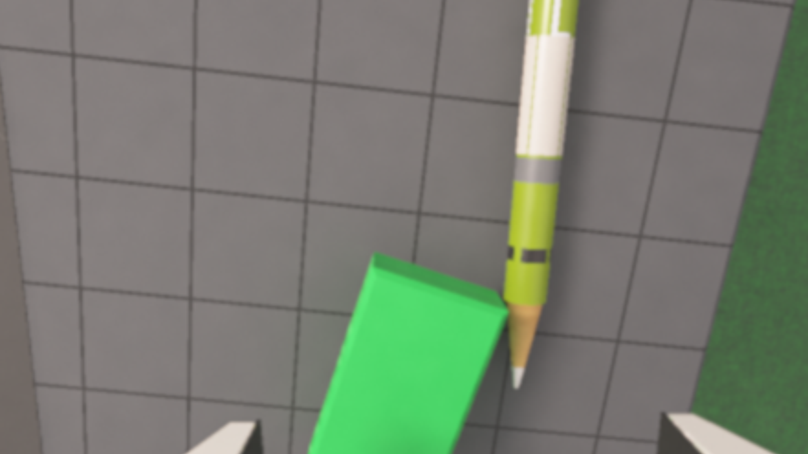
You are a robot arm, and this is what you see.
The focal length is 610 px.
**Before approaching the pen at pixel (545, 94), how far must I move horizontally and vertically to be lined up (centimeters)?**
1.9 right; 6.0 up

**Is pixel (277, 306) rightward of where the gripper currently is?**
no

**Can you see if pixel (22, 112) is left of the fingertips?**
yes

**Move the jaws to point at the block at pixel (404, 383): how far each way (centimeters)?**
0.9 left; 0.1 up

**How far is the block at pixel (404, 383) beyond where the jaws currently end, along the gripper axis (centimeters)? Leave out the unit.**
2.6

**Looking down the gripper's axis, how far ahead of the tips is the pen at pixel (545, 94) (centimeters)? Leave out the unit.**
3.6

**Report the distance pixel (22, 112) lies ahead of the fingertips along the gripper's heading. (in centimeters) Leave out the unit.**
4.5

